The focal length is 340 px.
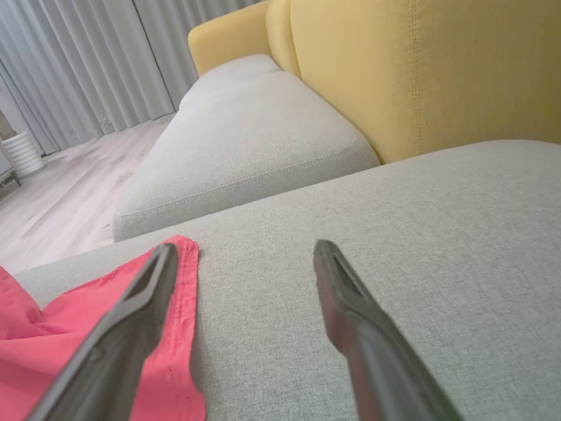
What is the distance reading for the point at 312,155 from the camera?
0.655 metres

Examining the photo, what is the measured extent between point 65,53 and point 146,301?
4.220 m

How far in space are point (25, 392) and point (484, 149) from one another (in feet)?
1.817

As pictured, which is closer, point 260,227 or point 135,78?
point 260,227

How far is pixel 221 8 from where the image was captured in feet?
11.123

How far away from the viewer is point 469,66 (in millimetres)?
520

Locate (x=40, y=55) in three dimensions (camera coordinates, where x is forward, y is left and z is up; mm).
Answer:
(3256, 2474, 1616)

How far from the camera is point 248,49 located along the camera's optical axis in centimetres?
270.8

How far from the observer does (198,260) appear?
0.349 metres

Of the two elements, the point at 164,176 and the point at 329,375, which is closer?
the point at 329,375

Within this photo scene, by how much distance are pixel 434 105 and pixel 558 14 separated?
0.617ft

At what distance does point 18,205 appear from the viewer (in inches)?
87.11

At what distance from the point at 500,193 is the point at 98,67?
13.196 ft

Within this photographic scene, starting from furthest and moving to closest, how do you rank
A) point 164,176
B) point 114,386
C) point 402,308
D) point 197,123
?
1. point 197,123
2. point 164,176
3. point 402,308
4. point 114,386

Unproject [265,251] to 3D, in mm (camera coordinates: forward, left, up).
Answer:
(340, 16, -41)

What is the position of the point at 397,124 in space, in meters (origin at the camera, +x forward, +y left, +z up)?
(0.613, -0.198, 0.147)

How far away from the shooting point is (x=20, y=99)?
11.114ft

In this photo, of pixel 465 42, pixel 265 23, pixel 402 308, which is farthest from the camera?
pixel 265 23

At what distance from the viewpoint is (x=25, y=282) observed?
16.67 inches

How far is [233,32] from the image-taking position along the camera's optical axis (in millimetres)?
2653

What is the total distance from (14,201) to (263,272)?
2.866 metres

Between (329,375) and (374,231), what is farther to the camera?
(374,231)

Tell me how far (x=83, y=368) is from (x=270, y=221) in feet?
1.111
